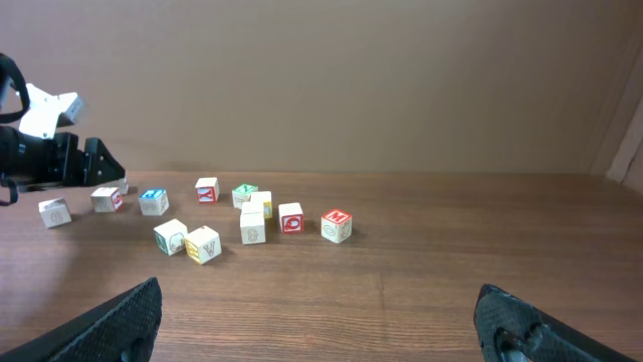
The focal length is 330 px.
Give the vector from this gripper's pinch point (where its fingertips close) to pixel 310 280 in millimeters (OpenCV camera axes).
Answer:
(-8, 76, 268)

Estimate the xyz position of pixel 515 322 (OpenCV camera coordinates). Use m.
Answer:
(0.046, 0.033, 0.076)

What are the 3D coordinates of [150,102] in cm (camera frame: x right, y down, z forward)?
(-30.3, -14.1, 58.4)

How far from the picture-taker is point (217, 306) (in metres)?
0.329

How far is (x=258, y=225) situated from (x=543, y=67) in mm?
531

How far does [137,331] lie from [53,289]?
37.0 centimetres

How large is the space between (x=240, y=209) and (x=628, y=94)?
0.685m

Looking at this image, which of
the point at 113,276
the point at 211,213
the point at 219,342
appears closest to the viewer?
the point at 219,342

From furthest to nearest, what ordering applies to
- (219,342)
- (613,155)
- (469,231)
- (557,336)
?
(613,155), (469,231), (219,342), (557,336)

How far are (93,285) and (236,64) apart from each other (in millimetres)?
383

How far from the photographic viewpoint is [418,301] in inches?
13.10

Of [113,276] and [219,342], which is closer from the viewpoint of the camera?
[219,342]

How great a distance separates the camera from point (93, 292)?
1.136 feet

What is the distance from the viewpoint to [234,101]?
0.580 meters

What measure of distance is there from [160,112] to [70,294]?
0.349 metres

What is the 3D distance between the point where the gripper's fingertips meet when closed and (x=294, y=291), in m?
0.267

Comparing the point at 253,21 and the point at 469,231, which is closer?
the point at 469,231

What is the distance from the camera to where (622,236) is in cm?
43.2

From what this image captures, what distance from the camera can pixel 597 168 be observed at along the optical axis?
2.026 ft

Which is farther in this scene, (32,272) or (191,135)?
(191,135)

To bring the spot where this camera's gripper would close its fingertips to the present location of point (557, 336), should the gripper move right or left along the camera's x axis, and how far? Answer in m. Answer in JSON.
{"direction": "right", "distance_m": 0.048}

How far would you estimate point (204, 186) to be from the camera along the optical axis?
51.2 centimetres

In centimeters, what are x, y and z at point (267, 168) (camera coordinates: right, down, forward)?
(-9.9, -2.3, 63.8)

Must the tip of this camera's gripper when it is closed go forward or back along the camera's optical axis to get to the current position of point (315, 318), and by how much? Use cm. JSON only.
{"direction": "forward", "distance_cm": 22.0}

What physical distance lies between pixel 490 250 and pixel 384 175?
247mm

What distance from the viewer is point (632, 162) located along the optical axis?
57.5cm

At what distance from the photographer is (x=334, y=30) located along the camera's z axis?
0.524 metres
